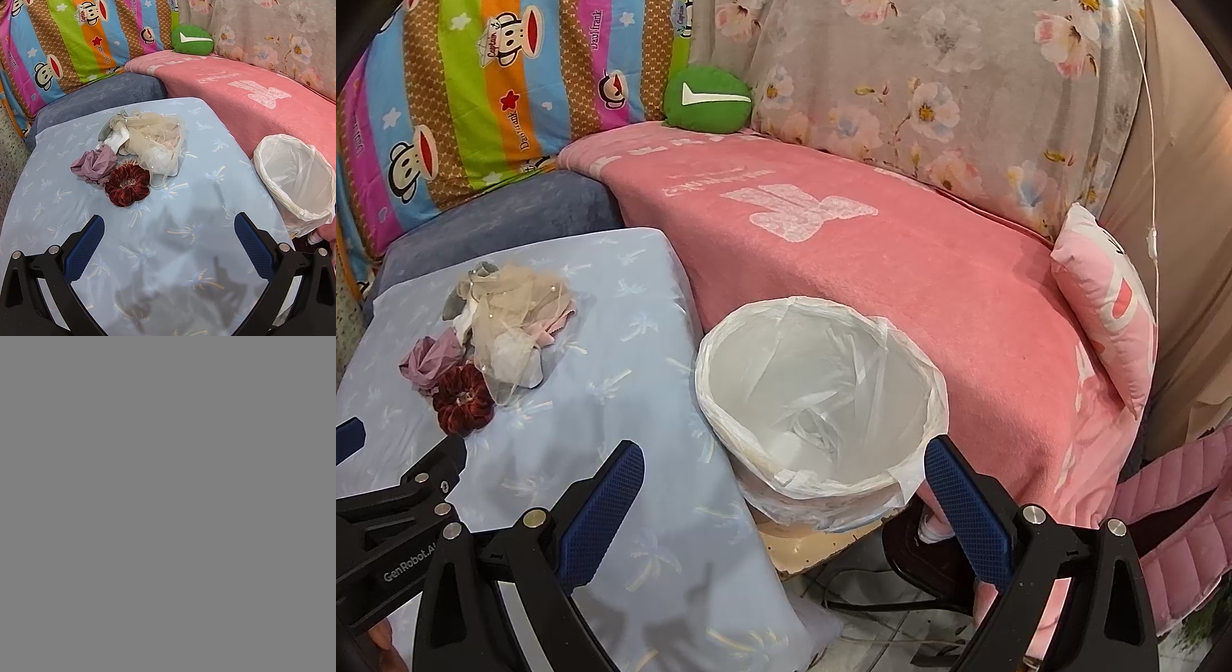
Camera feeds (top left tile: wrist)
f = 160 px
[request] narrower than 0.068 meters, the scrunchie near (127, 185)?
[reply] No.
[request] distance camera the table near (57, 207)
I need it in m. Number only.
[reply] 0.273
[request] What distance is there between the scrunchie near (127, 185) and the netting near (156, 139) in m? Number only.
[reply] 0.102
